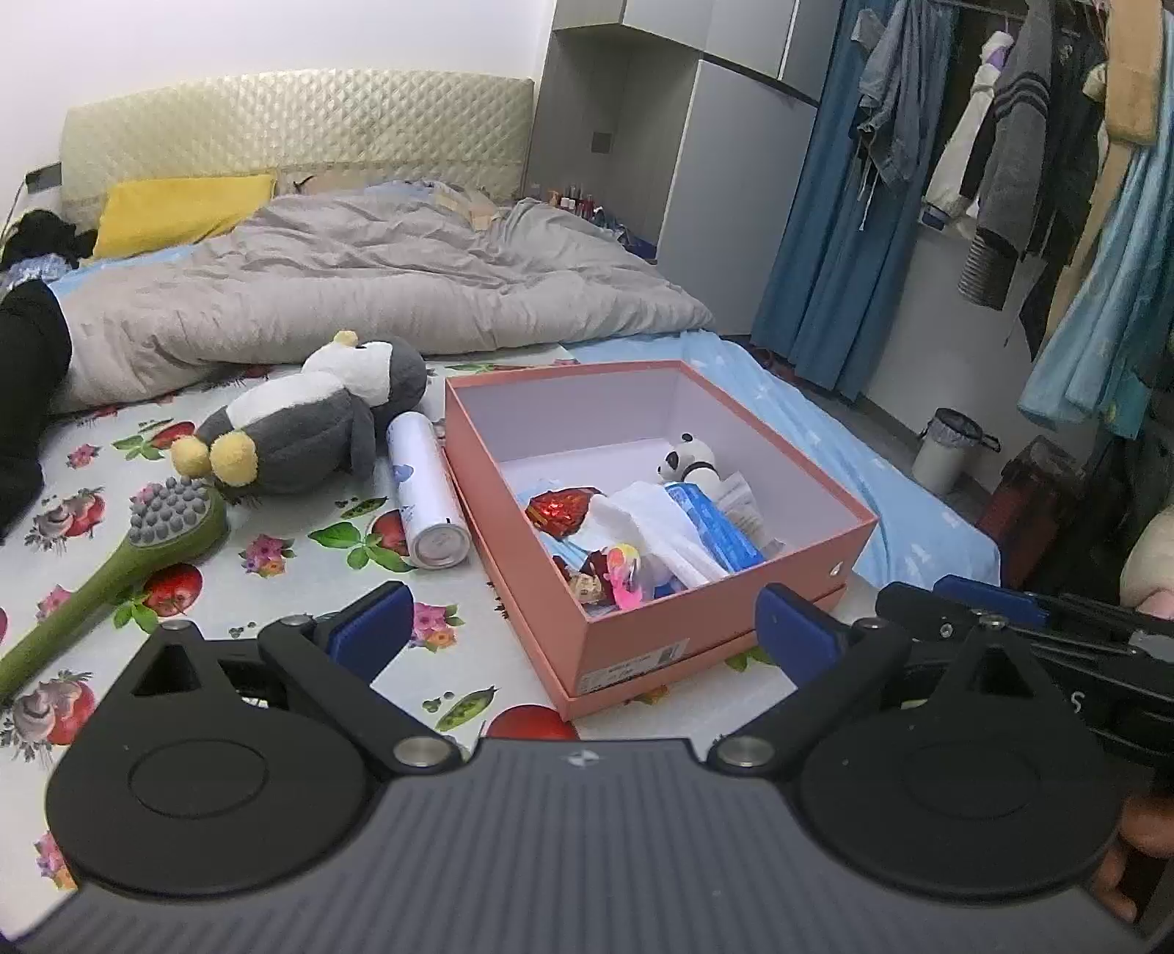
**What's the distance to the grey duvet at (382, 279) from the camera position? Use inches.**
32.2 in

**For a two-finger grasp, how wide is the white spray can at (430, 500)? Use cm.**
5.9 cm

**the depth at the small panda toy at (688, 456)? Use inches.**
24.6 in

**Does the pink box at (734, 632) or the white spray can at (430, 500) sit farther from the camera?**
The white spray can

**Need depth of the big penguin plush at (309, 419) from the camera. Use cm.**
48.5 cm

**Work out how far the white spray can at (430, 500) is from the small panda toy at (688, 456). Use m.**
0.294 m

